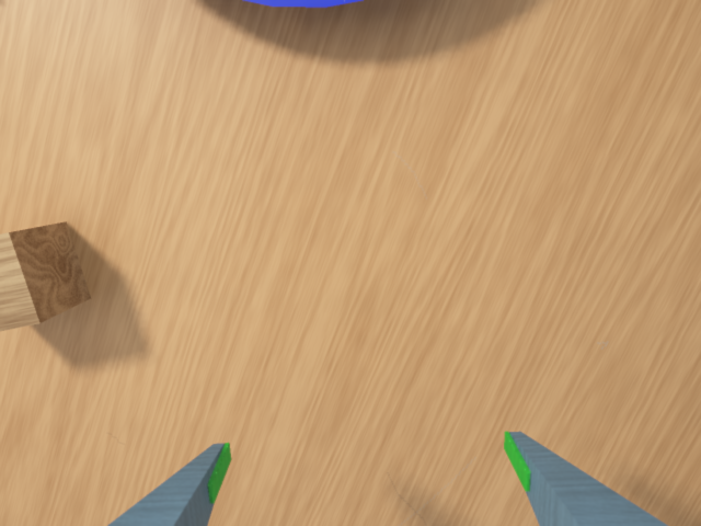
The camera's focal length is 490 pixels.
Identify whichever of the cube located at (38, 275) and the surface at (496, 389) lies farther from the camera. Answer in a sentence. That's the surface at (496, 389).
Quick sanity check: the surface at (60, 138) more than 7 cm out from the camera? yes
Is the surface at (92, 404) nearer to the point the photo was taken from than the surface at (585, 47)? no
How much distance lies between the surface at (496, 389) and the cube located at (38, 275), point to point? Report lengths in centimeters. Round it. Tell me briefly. Best guess: 15 cm.
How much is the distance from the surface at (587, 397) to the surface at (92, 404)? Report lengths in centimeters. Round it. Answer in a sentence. They're about 18 cm apart.
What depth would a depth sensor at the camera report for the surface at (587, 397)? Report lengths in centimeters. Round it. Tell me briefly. 17 cm or so.
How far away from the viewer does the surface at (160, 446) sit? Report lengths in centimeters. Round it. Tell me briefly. Estimated at 18 cm.
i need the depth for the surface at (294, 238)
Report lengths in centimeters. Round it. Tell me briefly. Roughly 17 cm.
